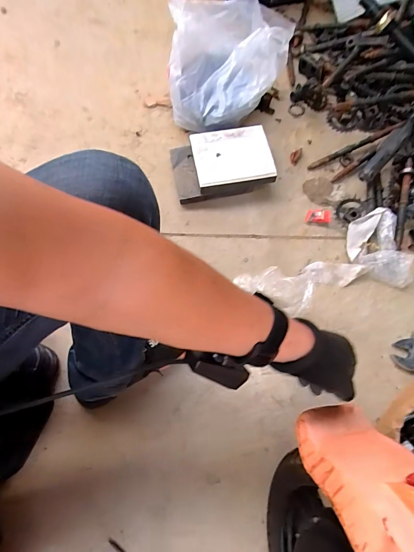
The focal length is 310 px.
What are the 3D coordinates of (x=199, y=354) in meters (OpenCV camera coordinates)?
(-0.008, 0.082, 0.328)

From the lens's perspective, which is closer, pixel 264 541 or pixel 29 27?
pixel 264 541

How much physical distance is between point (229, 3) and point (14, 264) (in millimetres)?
895

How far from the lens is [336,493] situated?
33.4 cm

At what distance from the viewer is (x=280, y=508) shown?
0.49 meters

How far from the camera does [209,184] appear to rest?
2.388 feet

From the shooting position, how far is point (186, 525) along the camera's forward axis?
0.57 metres

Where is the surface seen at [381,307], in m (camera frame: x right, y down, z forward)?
(0.379, 0.068, 0.700)

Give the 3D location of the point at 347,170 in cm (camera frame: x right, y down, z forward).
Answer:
(35.3, -26.5, 80.0)

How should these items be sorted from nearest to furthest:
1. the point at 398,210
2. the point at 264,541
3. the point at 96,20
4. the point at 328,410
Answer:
the point at 328,410 < the point at 264,541 < the point at 398,210 < the point at 96,20

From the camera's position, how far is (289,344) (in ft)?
1.04

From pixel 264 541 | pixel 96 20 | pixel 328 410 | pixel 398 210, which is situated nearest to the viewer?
pixel 328 410

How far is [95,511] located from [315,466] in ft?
1.43

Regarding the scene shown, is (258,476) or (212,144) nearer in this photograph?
(258,476)

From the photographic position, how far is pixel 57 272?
18.3cm

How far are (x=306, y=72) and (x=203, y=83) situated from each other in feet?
1.09

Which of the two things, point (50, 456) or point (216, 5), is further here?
point (216, 5)

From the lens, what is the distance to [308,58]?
2.954 ft

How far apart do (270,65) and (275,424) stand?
83.6cm

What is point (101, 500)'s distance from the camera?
22.58 inches

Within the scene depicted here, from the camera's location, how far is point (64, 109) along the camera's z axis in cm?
93.4

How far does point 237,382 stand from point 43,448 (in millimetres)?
485

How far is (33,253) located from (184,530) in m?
0.61
